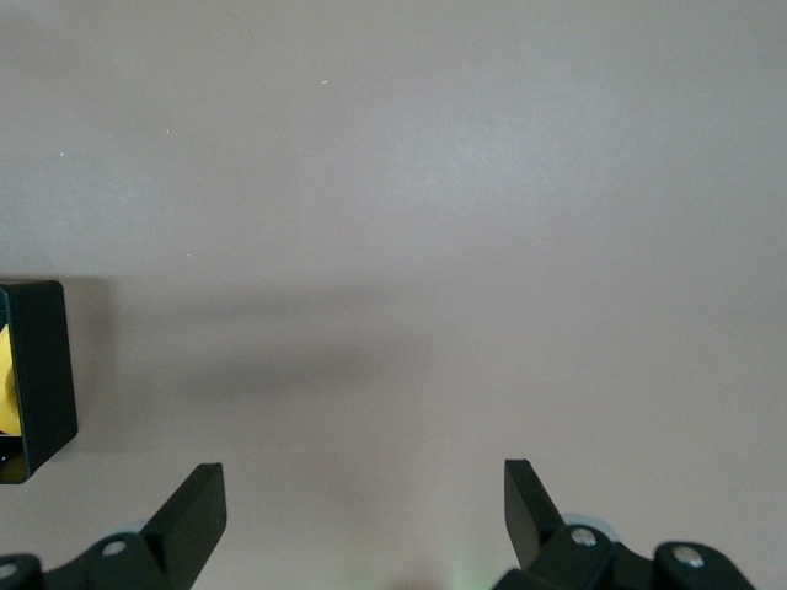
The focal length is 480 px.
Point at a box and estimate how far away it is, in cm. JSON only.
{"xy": [37, 368], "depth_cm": 57.5}
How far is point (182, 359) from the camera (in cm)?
64.1
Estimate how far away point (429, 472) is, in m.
0.658
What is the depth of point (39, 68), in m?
0.583
